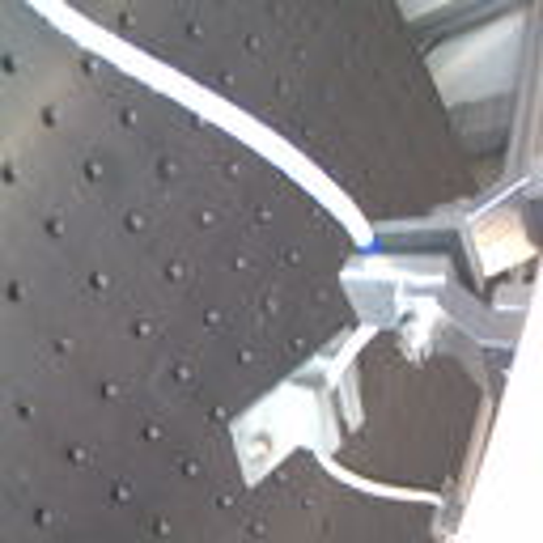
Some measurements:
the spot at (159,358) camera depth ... 18.7 cm
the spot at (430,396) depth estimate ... 30.9 cm
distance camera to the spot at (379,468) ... 27.4 cm
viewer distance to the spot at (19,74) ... 15.2 cm
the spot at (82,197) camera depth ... 16.9 cm
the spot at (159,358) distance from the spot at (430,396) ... 20.8 cm
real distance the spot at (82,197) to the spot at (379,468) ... 21.4 cm
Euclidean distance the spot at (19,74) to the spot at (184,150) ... 7.6 cm
